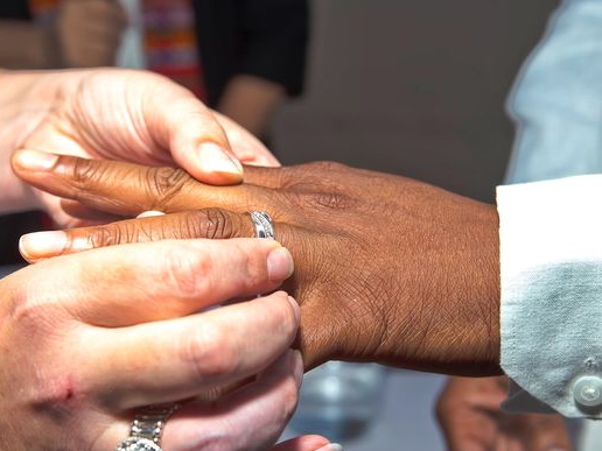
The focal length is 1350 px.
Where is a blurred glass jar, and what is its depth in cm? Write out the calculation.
Location: (340, 400)
Opposite edges: (291, 428), (385, 373)
Span in pixels = √((385 − 291)² + (428 − 373)²) = 109 px
Actual span ≈ 6.4 cm
Depth = focal length × actual span / span in pixels = 1350 × 6.4 / 109 = 79.3 cm
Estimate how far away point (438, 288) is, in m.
0.512
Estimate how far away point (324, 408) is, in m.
0.783
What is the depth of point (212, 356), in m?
0.407
